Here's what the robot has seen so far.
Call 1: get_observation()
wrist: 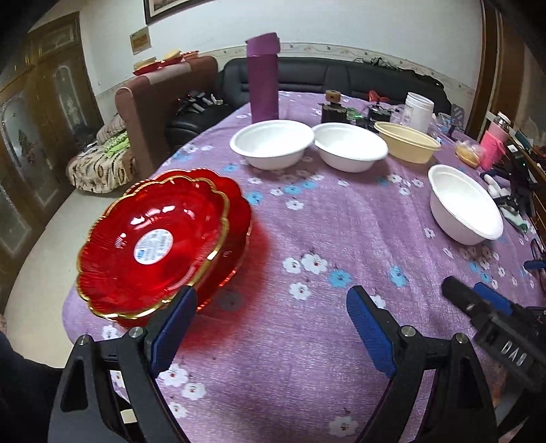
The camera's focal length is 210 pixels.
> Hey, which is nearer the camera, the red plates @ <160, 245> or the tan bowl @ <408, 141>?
red plates
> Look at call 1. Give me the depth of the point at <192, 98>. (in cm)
121.6
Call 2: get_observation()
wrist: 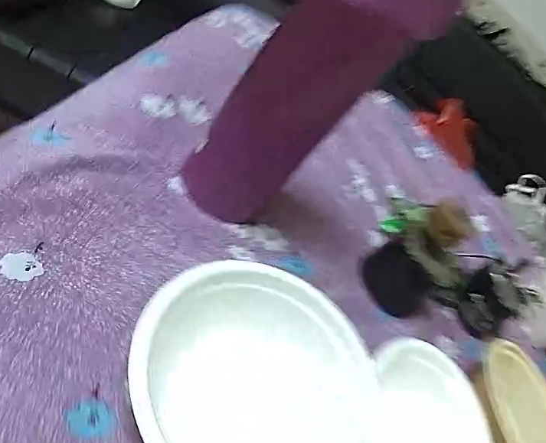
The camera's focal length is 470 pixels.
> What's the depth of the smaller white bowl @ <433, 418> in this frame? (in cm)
30.0
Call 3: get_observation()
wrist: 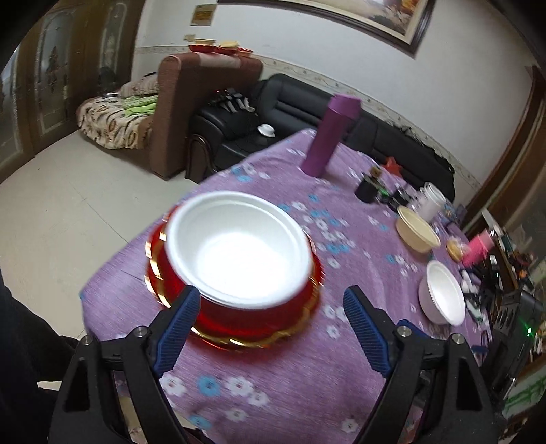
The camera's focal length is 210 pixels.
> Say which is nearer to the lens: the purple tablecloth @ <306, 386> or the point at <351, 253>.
purple tablecloth @ <306, 386>
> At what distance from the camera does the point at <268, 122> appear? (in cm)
148.3
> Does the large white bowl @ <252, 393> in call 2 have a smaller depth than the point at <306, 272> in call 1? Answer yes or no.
no
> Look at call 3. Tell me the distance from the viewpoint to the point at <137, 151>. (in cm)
146.8
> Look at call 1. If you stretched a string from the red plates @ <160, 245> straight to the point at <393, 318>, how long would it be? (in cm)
19.1
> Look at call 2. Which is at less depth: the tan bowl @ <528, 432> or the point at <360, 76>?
point at <360, 76>
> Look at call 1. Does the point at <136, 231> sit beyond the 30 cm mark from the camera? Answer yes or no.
no
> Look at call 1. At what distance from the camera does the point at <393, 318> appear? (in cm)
7.5
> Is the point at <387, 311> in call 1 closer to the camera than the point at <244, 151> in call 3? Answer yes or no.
yes
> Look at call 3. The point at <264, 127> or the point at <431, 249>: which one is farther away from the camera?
point at <264, 127>
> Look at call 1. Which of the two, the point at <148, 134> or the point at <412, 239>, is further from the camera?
point at <148, 134>
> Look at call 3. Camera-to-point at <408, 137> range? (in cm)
133.1
